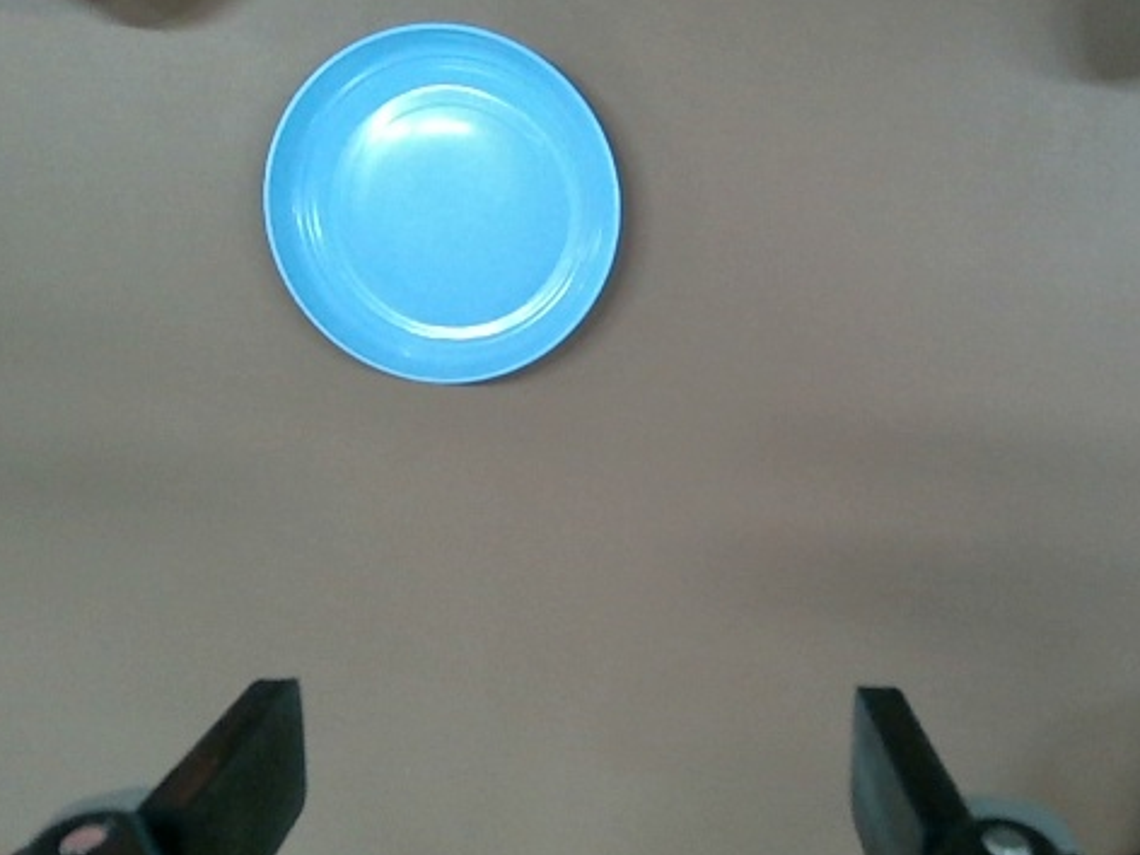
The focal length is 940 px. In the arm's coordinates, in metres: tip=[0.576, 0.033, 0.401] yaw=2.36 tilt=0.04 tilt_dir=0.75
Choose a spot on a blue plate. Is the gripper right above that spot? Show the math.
Blue plate: pixel (440, 172)
Going straight down, the gripper lands at: (625, 365)
Offset right in the image ≈ -0.104 m
Offset up in the image ≈ 0.115 m
Image right, in the arm's axes = (cos(yaw), sin(yaw)) = (cos(2.36), sin(2.36)) = (-0.710, 0.704)
Image up, in the arm's axes = (-sin(yaw), cos(yaw)) = (-0.704, -0.710)
Move = offset right × image right + offset up × image up = -0.104 × (-0.710, 0.704) + 0.115 × (-0.704, -0.710) = (-0.007, -0.155) m
Target = tip + move = (0.576, 0.033) + (-0.007, -0.155) = (0.569, -0.122) m
Length of the move = √((-0.007)² + (-0.155)²) = 0.155 m
Lined up (within 0.02 m)? 0.155 ≥ 0.02, so no
